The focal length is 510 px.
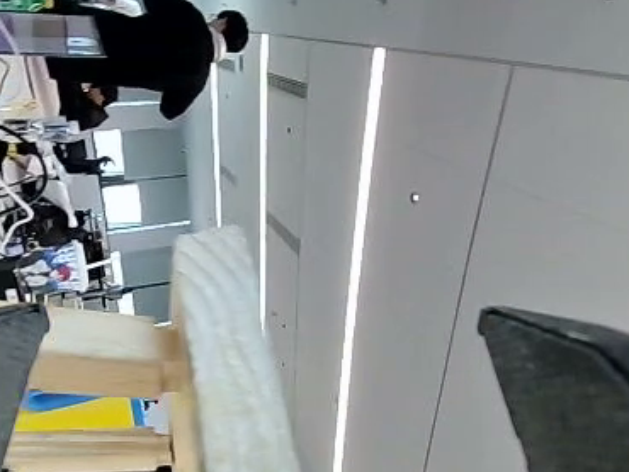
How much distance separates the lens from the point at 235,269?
0.396 ft

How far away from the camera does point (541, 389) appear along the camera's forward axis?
80 mm

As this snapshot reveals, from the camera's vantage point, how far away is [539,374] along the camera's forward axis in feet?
0.266

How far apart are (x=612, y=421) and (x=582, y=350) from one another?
0.011m

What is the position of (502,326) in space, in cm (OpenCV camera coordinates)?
(3.3, 1.6, 9.4)

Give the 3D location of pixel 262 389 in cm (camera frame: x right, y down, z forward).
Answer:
(-1.1, 3.2, 10.3)

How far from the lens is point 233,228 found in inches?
5.18

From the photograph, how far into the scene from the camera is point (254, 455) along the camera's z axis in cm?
9.5

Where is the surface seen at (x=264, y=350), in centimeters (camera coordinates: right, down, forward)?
(-1.1, 2.5, 11.0)

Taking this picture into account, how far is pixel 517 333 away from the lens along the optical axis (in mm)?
88

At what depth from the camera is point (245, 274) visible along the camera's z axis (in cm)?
12.0

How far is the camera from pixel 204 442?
0.095 metres

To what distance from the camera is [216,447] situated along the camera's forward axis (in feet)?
0.310
